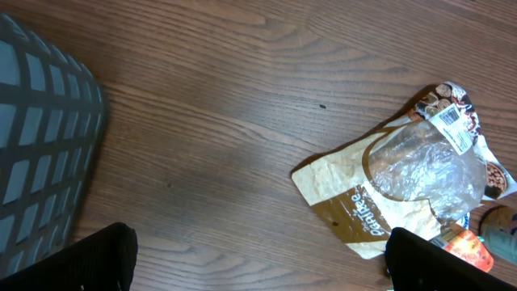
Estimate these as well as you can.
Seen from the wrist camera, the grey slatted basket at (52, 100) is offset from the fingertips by 143 mm to the left.
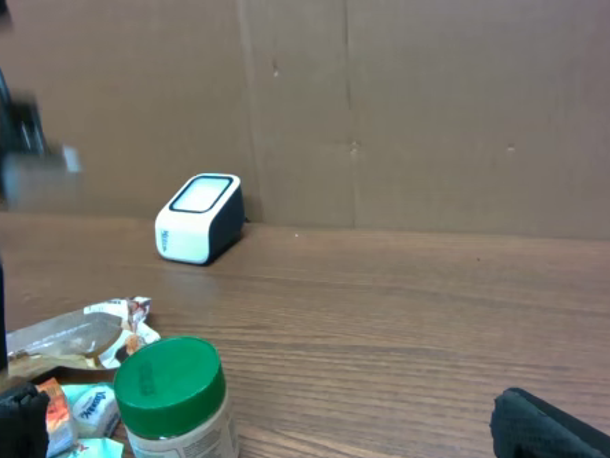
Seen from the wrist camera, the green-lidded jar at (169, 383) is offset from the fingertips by 66 mm to the left.
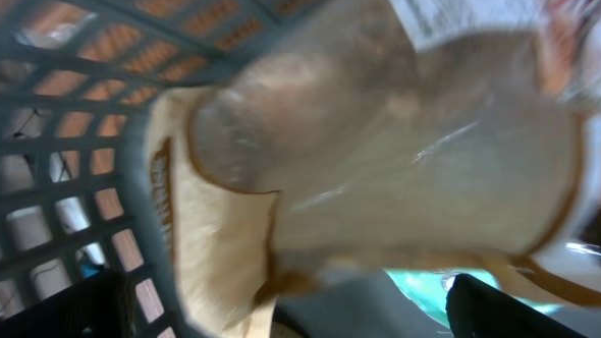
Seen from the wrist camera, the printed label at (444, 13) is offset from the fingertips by 73 mm to the right.
